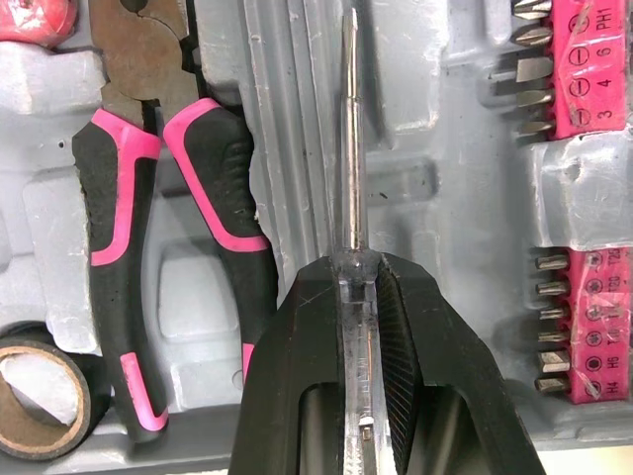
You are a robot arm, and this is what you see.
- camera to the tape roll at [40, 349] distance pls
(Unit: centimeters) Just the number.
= 12
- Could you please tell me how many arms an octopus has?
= An octopus has eight arms.
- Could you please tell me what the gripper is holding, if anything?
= The gripper is holding a slim screwdriver with a clear handle.
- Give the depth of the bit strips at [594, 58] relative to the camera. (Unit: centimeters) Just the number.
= 10
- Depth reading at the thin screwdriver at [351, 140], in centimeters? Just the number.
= 10
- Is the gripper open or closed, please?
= Closed around an object
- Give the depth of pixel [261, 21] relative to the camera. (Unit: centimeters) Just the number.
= 10
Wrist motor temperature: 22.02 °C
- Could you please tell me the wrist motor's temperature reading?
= The wrist motor's temperature reading is 22.02 °C.
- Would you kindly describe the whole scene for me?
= The photo looks down into a grey moulded tray with a pair of black and pink pliers on the left and a dark roll of tape below them. On the right are two pink holders filled with metal screwdriver bits. In the middle, black gripper fingers hold a slim screwdriver with a clear handle.
